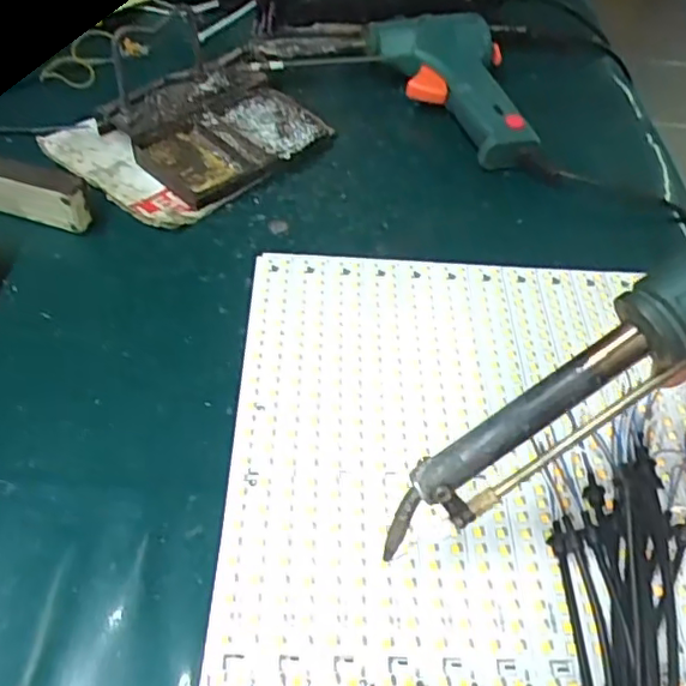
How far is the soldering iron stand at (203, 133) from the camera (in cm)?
43.7
